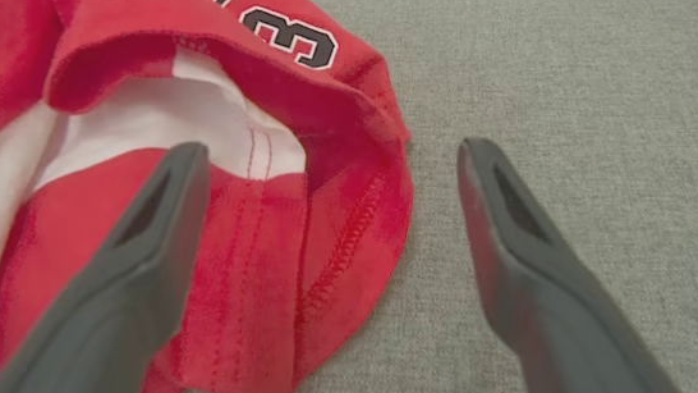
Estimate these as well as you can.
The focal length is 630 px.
What's the distance to the spot at pixel (499, 88) from the camera position? In m, please. Return JSON. Answer: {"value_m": 0.242}
Is the camera more than 0.7 meters away from the spot at pixel (358, 28)? Return JSON. Answer: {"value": false}
Which is farther away in this picture, the spot at pixel (635, 378) or the spot at pixel (481, 36)? Return JSON. Answer: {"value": "spot at pixel (481, 36)"}
